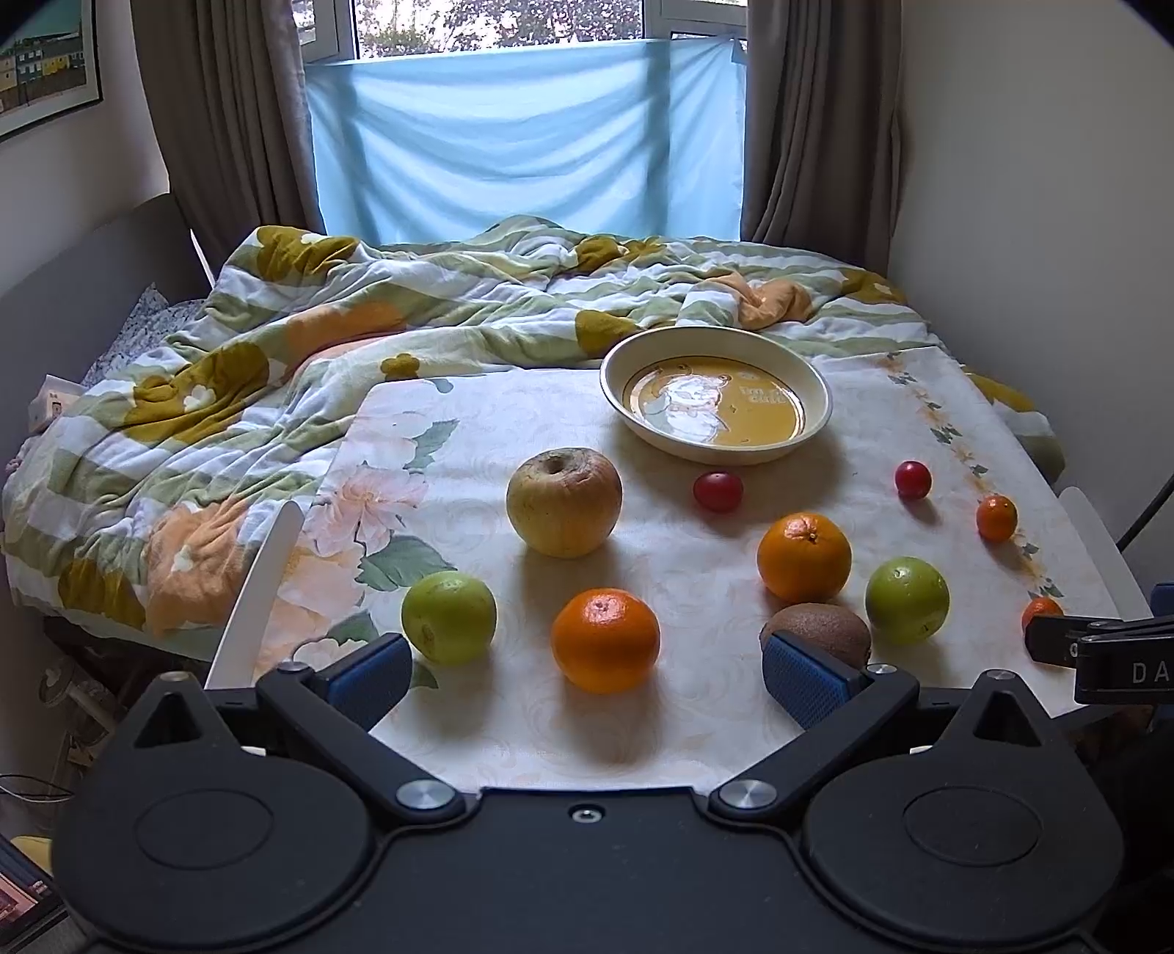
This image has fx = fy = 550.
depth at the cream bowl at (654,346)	49.4 centimetres
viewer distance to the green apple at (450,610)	27.1 centimetres
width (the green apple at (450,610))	5.1 centimetres
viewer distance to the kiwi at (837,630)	25.7 centimetres
